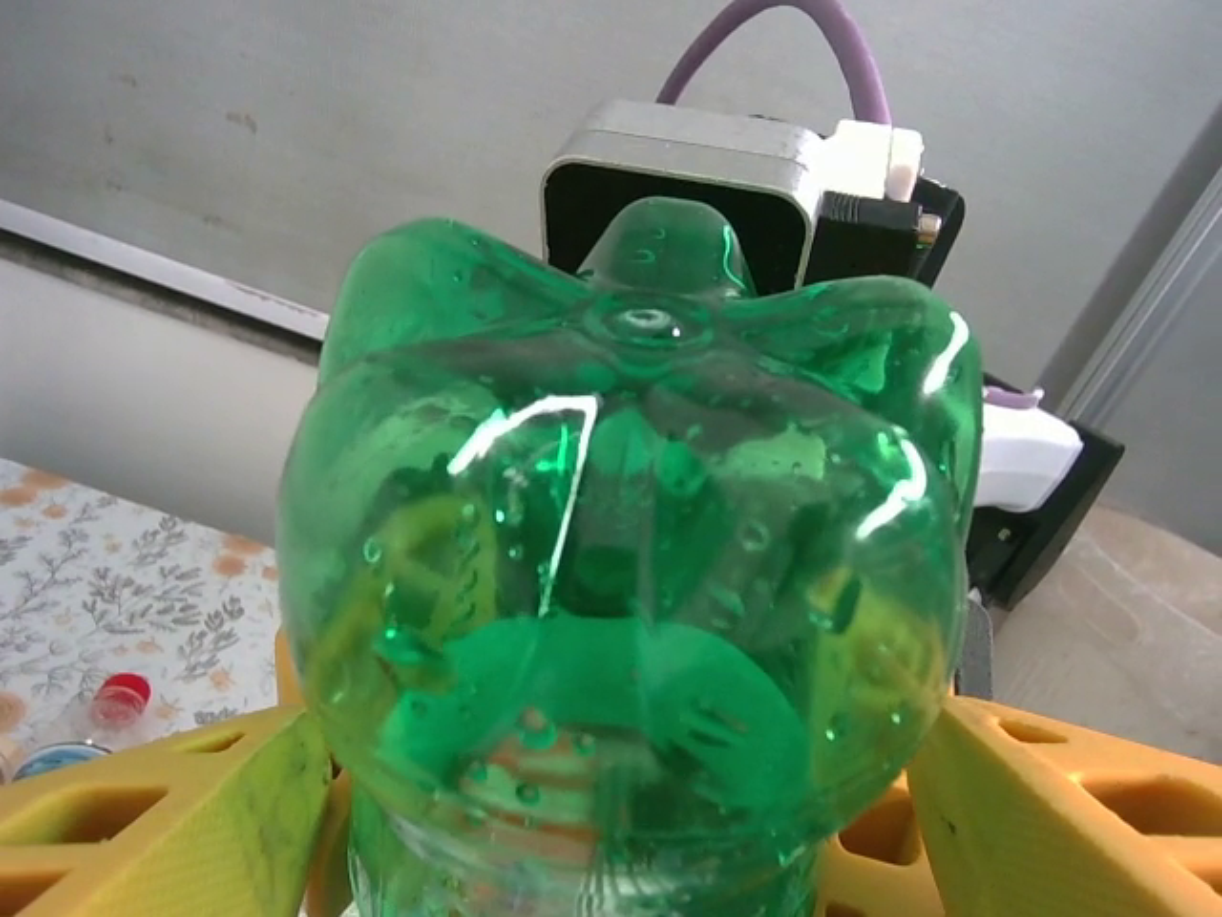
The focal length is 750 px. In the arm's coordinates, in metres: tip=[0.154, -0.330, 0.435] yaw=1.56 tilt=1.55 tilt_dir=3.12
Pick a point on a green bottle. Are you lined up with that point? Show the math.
Green bottle: at (625, 520)
Spot straight below the gripper: (618, 738)
Offset right in the picture ≈ -0.012 m
Offset up in the picture ≈ -0.010 m (measured in the arm's xy plane; from this camera angle, the point appears above the landing spot)
Picture right, in the arm's axes = (cos(yaw), sin(yaw)) = (cos(1.56), sin(1.56)) = (0.011, 1.000)
Picture up, in the arm's axes = (-sin(yaw), cos(yaw)) = (-1.000, 0.011)
Move = offset right · picture right + offset up · picture up = -0.012 · (0.011, 1.000) + (-0.010) · (-1.000, 0.011) = (0.010, -0.012) m
New position = tip + move = (0.154, -0.330) + (0.010, -0.012) = (0.164, -0.342) m
Length of the move = √(0.010² + (-0.012)²) = 0.016 m
Lined up (within 0.02 m)? 0.016 < 0.02, so yes
